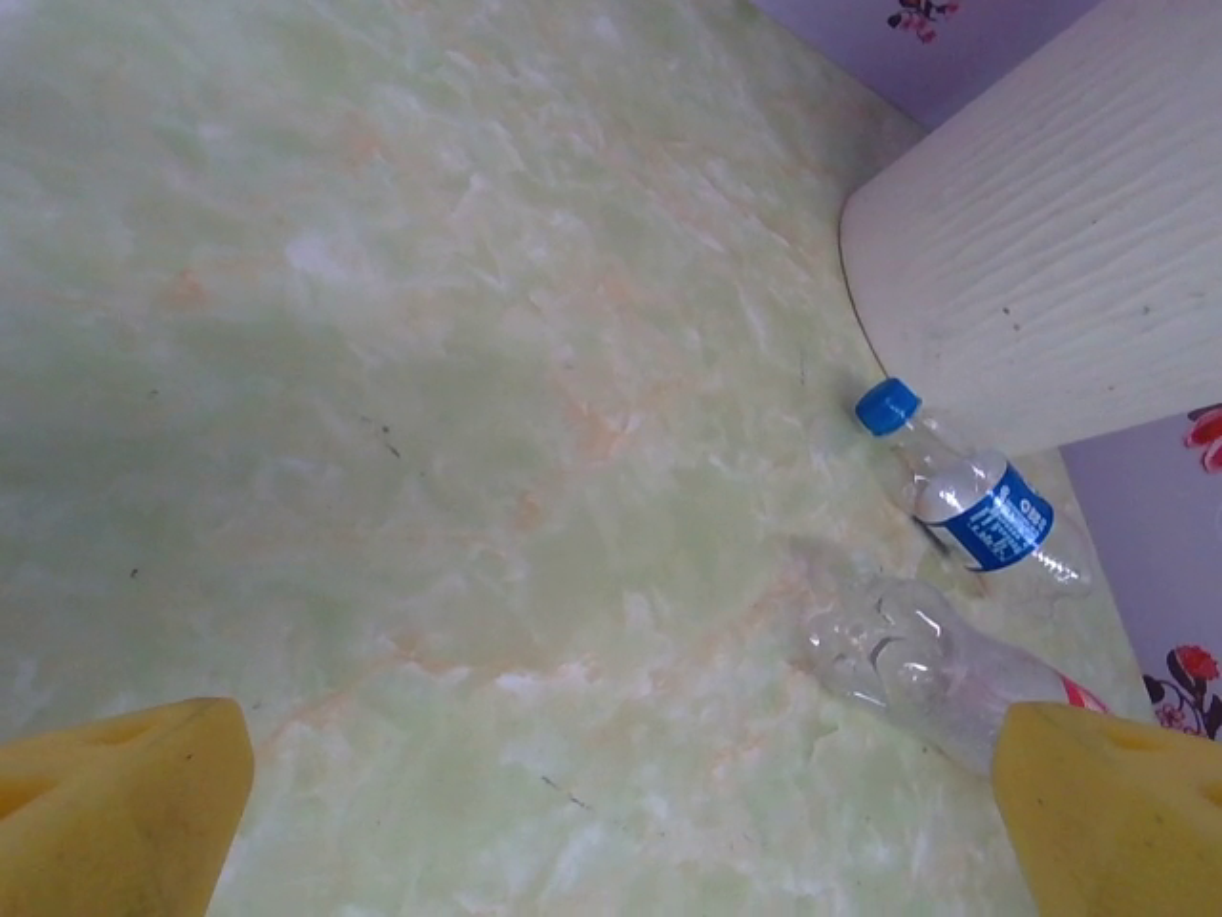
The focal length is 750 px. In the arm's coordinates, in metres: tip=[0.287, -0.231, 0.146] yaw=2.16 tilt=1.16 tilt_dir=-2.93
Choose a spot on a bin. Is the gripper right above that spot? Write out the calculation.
Bin: pixel (1032, 251)
Going straight down, the gripper lands at: (281, 772)
Offset right in the image ≈ 0.287 m
Offset up in the image ≈ 0.269 m
Image right, in the arm's axes = (cos(yaw), sin(yaw)) = (cos(2.16), sin(2.16)) = (-0.556, 0.831)
Image up, in the arm's axes = (-sin(yaw), cos(yaw)) = (-0.831, -0.556)
Move = offset right · image right + offset up · image up = 0.287 · (-0.556, 0.831) + 0.269 · (-0.831, -0.556) = (-0.383, 0.089) m
New position = tip + move = (0.287, -0.231) + (-0.383, 0.089) = (-0.096, -0.142) m
Distance to move = √((-0.383)² + 0.089²) = 0.393 m
Lined up (within 0.02 m)? 0.393 ≥ 0.02, so no
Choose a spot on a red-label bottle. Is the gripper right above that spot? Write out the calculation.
Red-label bottle: pixel (917, 660)
Going straight down, the gripper lands at: (281, 772)
Offset right in the image ≈ 0.215 m
Offset up in the image ≈ 0.056 m
Image right, in the arm's axes = (cos(yaw), sin(yaw)) = (cos(2.16), sin(2.16)) = (-0.556, 0.831)
Image up, in the arm's axes = (-sin(yaw), cos(yaw)) = (-0.831, -0.556)
Move = offset right · image right + offset up · image up = 0.215 · (-0.556, 0.831) + 0.056 · (-0.831, -0.556) = (-0.166, 0.148) m
New position = tip + move = (0.287, -0.231) + (-0.166, 0.148) = (0.121, -0.083) m
Distance to move = √((-0.166)² + 0.148²) = 0.222 m
Lined up (within 0.02 m)? 0.222 ≥ 0.02, so no
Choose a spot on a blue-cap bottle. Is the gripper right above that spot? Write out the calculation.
Blue-cap bottle: pixel (984, 501)
Going straight down, the gripper lands at: (281, 772)
Offset right in the image ≈ 0.309 m
Offset up in the image ≈ 0.154 m
Image right, in the arm's axes = (cos(yaw), sin(yaw)) = (cos(2.16), sin(2.16)) = (-0.556, 0.831)
Image up, in the arm's axes = (-sin(yaw), cos(yaw)) = (-0.831, -0.556)
Move = offset right · image right + offset up · image up = 0.309 · (-0.556, 0.831) + 0.154 · (-0.831, -0.556) = (-0.300, 0.171) m
New position = tip + move = (0.287, -0.231) + (-0.300, 0.171) = (-0.013, -0.060) m
Distance to move = √((-0.300)² + 0.171²) = 0.345 m
Lined up (within 0.02 m)? 0.345 ≥ 0.02, so no
